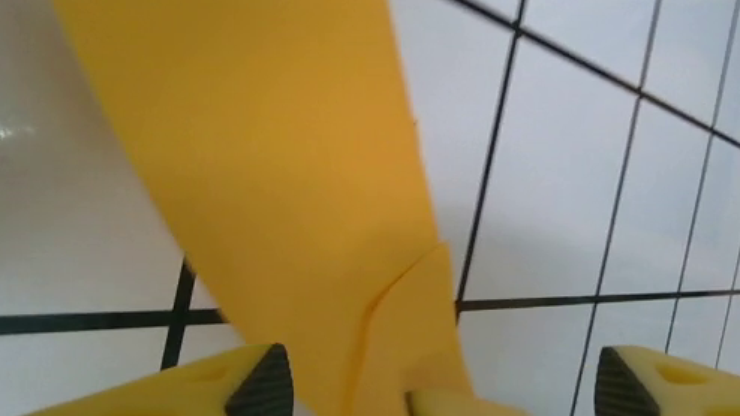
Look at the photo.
Tell me the sideways offset of the folded orange-yellow paper seen at <258, 123> relative to the end effector.
4.5 cm left
Does the robot need to move its hand up or down, as its camera sees things, to point at the folded orange-yellow paper seen at <258, 123>?
Up
how far ahead of the gripper tips is the folded orange-yellow paper seen at <258, 123> along its axis
Roughly 6.3 cm
